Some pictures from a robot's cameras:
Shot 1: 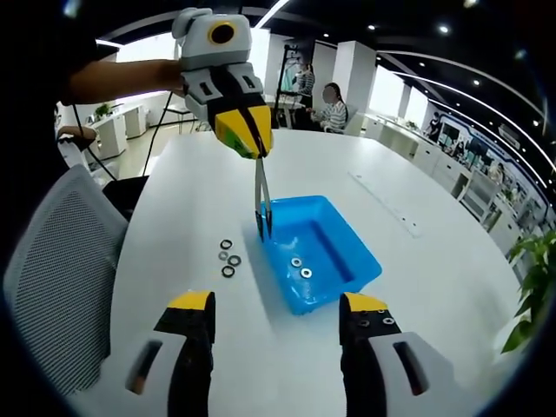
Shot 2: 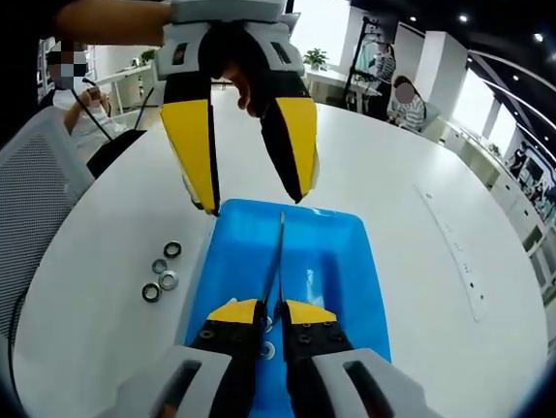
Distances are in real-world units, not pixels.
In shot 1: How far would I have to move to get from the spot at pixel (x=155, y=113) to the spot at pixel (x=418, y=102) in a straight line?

approx. 7.3 metres

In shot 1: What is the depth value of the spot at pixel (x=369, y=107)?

approx. 3.8 metres

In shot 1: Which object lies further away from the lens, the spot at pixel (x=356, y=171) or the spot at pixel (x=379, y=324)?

the spot at pixel (x=356, y=171)

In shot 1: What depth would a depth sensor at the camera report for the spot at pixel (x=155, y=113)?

approx. 3.1 metres

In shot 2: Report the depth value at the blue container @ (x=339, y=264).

approx. 0.2 metres

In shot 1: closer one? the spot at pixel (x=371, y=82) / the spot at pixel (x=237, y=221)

the spot at pixel (x=237, y=221)

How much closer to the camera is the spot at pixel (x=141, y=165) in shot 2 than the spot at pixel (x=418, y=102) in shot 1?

3.4 metres

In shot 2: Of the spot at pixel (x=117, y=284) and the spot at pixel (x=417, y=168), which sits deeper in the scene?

the spot at pixel (x=417, y=168)

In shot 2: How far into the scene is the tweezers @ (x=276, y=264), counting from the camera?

approx. 0.2 metres

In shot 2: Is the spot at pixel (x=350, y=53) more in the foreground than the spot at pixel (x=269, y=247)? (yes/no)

no

